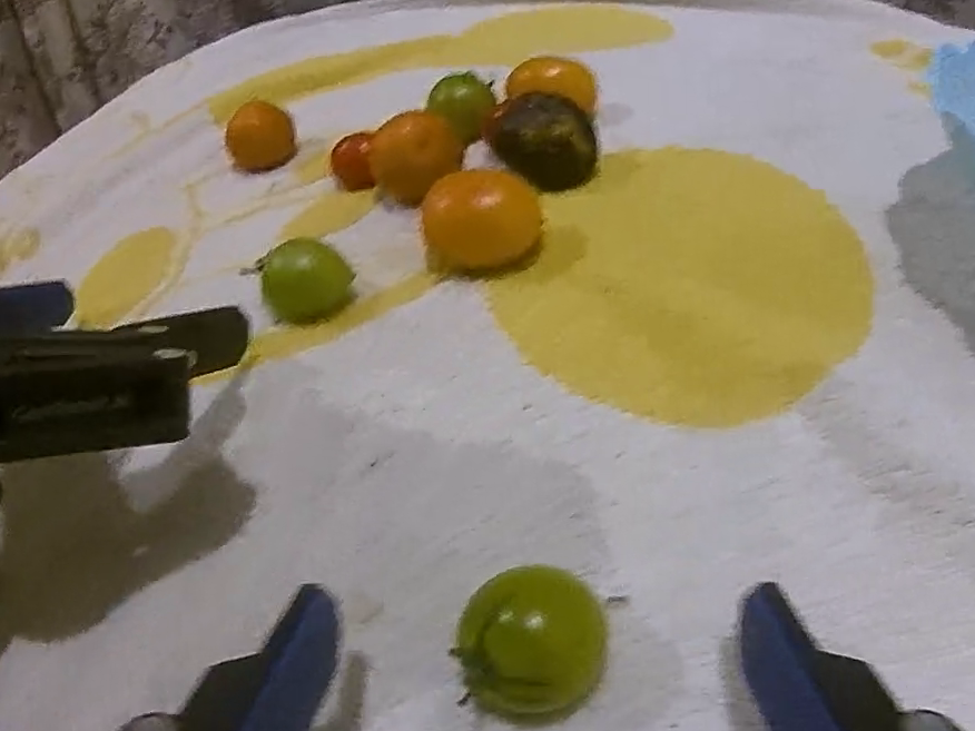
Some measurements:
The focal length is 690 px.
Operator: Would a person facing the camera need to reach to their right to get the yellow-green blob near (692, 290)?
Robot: No
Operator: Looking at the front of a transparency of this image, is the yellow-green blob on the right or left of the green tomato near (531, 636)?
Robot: Right
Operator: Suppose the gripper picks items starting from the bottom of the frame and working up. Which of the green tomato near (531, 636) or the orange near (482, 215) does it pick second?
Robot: The orange
